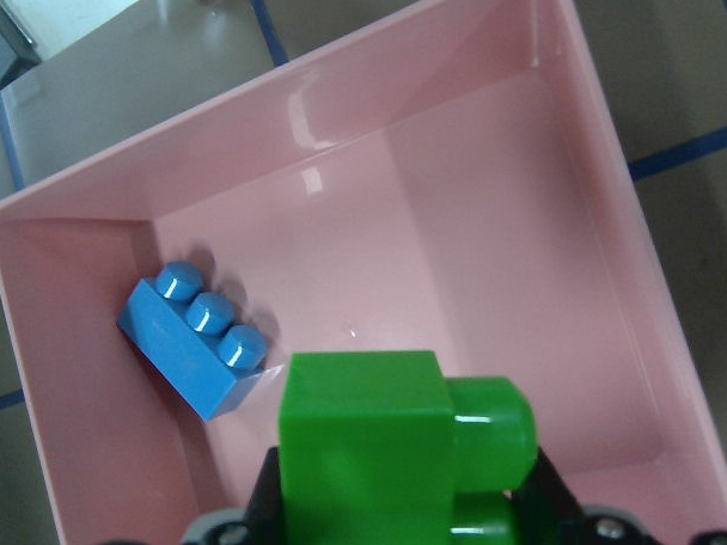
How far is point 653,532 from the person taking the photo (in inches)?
11.52

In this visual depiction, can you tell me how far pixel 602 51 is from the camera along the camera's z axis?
0.299 m

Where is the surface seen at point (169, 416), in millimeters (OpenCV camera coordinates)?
(-137, 101, 391)

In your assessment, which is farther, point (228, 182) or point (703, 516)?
point (228, 182)

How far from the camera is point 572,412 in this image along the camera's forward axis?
306mm

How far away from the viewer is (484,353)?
1.054 feet

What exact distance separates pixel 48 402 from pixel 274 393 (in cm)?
13.2

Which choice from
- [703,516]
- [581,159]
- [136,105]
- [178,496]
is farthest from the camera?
[136,105]

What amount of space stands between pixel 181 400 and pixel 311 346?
0.111m

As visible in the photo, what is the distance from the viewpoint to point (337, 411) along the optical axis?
117mm

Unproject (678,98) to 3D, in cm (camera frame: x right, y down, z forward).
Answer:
(16.3, -9.0, 28.7)

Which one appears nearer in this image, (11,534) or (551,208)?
(551,208)

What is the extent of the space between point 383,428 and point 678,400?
0.159 metres

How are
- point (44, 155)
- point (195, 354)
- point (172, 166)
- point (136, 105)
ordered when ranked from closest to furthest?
point (172, 166) < point (195, 354) < point (136, 105) < point (44, 155)

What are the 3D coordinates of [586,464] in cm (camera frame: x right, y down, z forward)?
(12.2, 10.5, 30.4)

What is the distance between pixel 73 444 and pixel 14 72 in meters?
0.375

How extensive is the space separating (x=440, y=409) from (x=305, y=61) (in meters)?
0.178

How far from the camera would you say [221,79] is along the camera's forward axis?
0.379 metres

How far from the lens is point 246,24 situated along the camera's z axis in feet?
1.218

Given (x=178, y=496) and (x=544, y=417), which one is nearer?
(x=544, y=417)

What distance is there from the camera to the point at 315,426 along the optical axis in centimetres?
11.7

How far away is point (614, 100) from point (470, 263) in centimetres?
11.5

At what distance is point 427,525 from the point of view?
0.411ft
